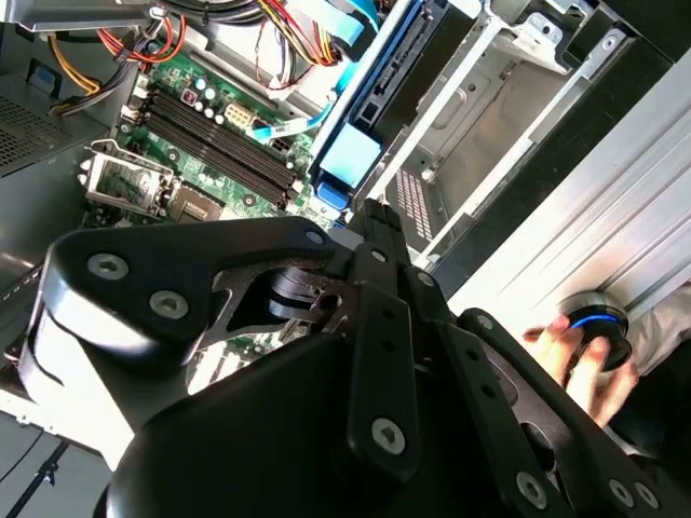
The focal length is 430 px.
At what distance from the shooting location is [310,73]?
1.100 feet

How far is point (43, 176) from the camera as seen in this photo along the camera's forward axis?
1.013 ft

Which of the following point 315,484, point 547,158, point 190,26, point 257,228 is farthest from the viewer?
point 190,26

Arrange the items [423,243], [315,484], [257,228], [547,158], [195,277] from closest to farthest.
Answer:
[315,484], [195,277], [257,228], [547,158], [423,243]

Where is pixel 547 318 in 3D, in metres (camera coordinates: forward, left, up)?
(0.442, -0.212, -0.064)

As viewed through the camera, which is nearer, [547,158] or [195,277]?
[195,277]

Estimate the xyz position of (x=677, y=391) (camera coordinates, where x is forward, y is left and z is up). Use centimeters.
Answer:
(64.8, -51.2, -20.6)

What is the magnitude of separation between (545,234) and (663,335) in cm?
43.4

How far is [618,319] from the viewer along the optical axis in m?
0.406

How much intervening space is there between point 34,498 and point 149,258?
216.7 cm

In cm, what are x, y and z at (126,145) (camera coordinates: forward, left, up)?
(36.0, 18.4, 9.5)

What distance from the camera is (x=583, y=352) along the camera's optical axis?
0.399 metres

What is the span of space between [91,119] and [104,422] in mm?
374

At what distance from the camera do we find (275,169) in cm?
35.9

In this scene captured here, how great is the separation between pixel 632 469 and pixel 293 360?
0.248 feet

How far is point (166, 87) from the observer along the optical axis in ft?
1.111

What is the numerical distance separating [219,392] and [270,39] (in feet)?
1.061

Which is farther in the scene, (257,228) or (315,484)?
(257,228)

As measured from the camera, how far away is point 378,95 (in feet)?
0.662

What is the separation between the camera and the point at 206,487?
0.054 m

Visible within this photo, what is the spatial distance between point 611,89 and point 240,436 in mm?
192

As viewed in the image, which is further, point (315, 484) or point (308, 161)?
point (308, 161)

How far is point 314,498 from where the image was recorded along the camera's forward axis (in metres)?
0.059
